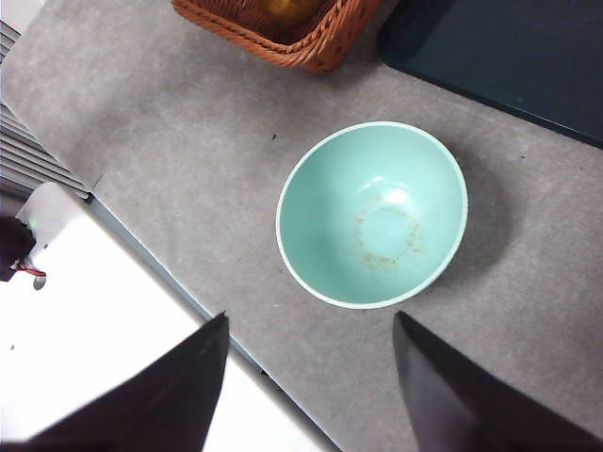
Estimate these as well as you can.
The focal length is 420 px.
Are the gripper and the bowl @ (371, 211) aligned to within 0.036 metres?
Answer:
nope
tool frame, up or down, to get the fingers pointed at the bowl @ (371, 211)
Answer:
down
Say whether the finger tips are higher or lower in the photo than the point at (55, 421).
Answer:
higher
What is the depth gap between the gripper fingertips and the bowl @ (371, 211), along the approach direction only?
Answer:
19.4 centimetres
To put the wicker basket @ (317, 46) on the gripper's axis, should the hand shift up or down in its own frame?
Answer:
up
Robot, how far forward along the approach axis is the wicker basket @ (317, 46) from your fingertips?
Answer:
22.7 centimetres
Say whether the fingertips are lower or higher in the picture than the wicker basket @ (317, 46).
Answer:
lower
